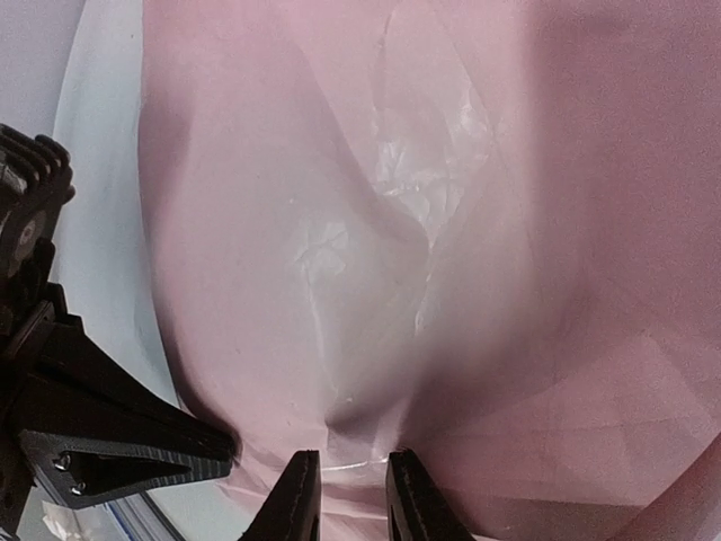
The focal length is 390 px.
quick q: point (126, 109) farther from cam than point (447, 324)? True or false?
True.
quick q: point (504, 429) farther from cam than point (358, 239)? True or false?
False.
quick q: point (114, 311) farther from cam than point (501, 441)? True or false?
True.
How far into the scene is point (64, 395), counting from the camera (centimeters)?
9.9
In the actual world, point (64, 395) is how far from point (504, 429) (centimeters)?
13.1
